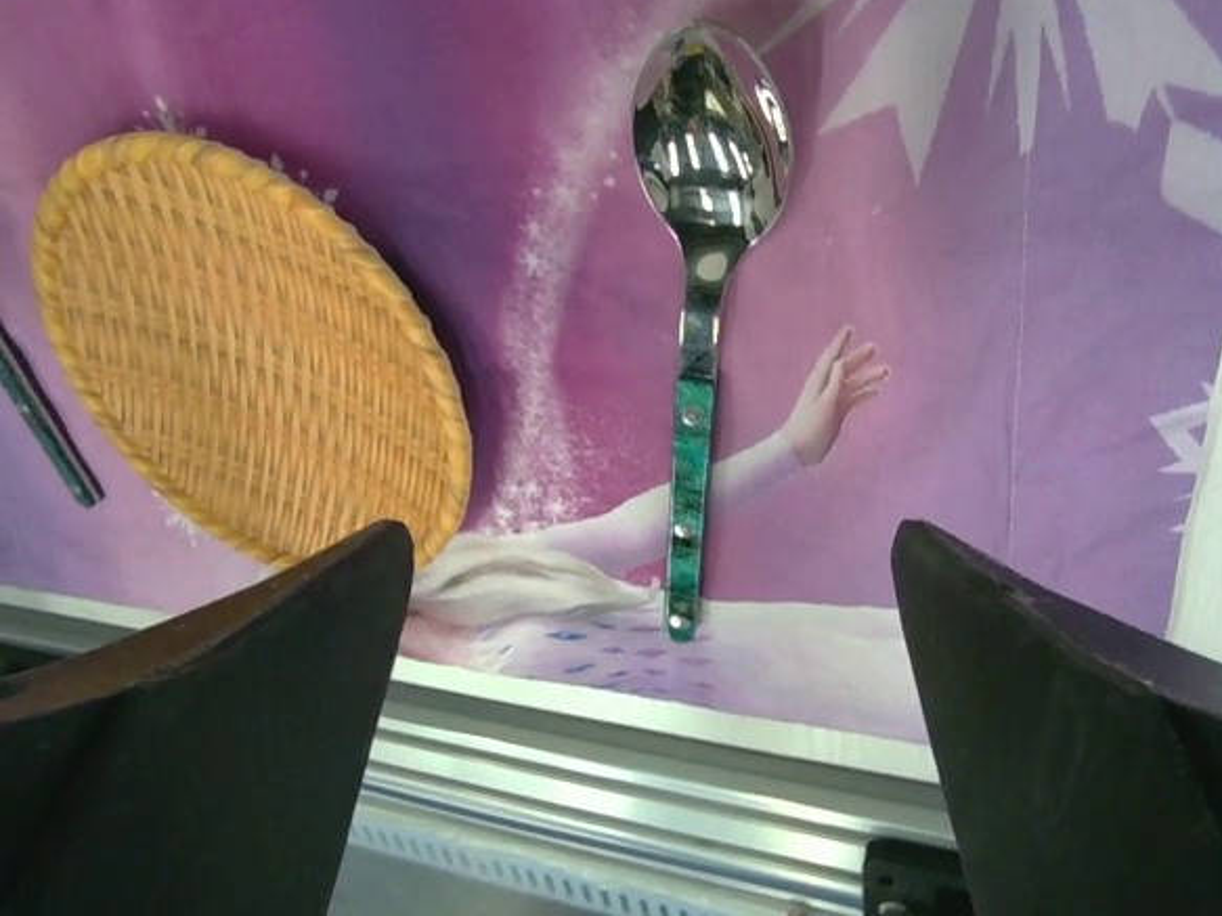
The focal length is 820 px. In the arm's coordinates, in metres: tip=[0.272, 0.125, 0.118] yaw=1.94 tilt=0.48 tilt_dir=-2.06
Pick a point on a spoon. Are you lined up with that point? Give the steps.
Spoon: pixel (703, 330)
Spot straight below the gripper: (768, 325)
Offset right in the picture: about -0.018 m
Offset up in the picture: about -0.003 m
Picture right, in the arm's axes = (cos(yaw), sin(yaw)) = (cos(1.94), sin(1.94)) = (-0.361, 0.933)
Picture up, in the arm's axes = (-sin(yaw), cos(yaw)) = (-0.933, -0.361)
Move = offset right * picture right + offset up * picture up = -0.018 * (-0.361, 0.933) + (-0.003) * (-0.933, -0.361) = (0.009, -0.016) m
Goal = tip + move = (0.272, 0.125) + (0.009, -0.016) = (0.281, 0.109) m
Distance to move = sqrt(0.009^2 + (-0.016)^2) = 0.018 m
Lined up (within 0.02 m)? 0.018 < 0.02, so yes
